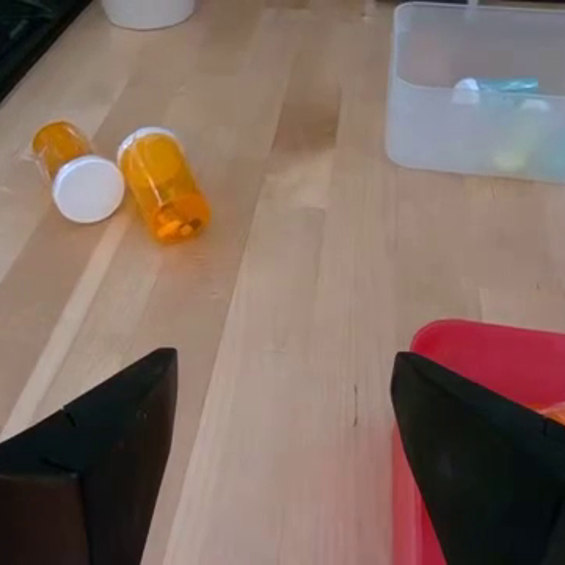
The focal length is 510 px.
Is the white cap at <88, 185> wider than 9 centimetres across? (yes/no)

No

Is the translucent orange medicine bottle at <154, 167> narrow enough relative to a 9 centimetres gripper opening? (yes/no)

Yes

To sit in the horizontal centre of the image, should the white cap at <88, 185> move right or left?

right

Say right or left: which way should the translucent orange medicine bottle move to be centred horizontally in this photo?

right

